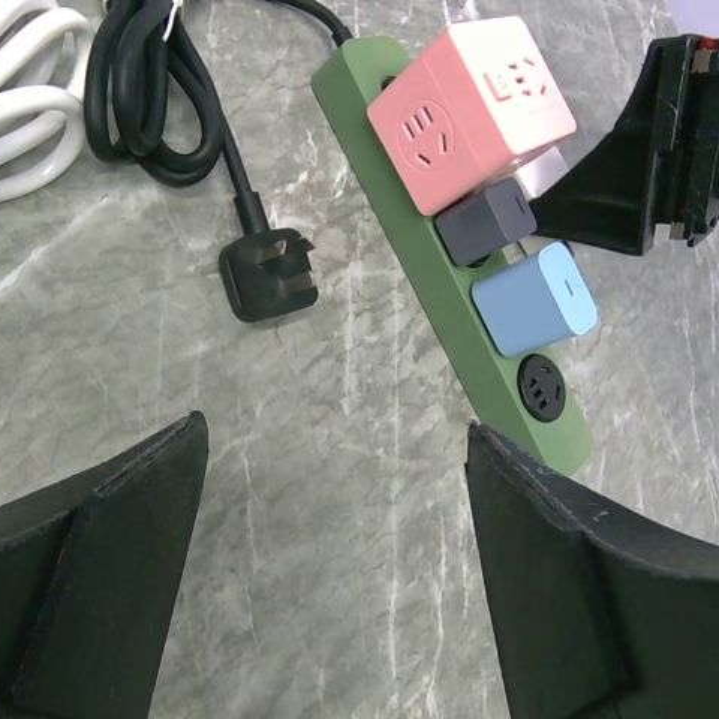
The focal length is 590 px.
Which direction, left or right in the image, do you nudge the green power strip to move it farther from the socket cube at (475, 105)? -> left
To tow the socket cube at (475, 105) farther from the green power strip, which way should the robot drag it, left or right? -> right
